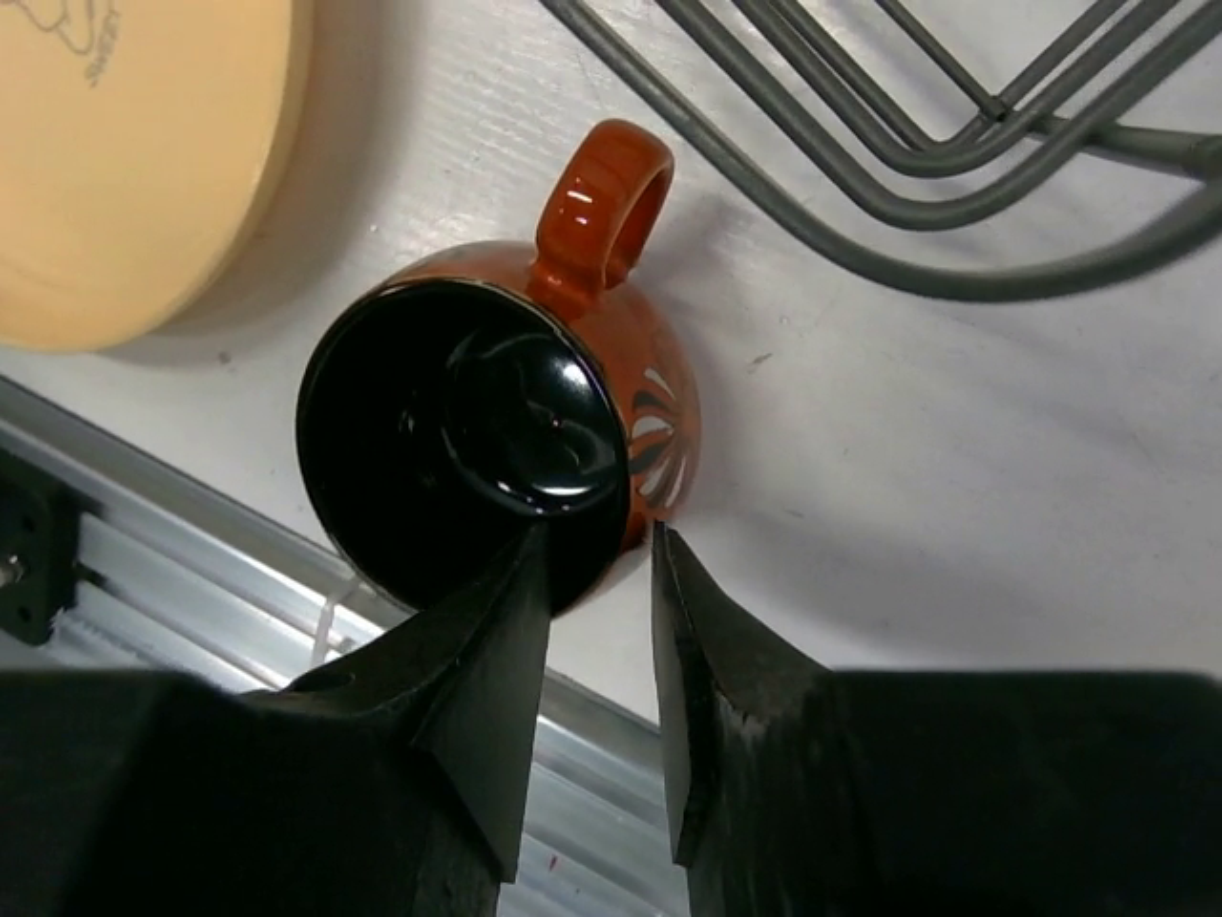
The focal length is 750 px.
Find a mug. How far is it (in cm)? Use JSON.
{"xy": [503, 390], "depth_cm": 18.4}
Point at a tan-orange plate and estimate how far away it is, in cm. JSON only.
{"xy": [149, 109], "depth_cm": 20.4}
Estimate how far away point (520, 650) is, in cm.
11.2
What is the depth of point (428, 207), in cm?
19.3
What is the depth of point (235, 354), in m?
0.226
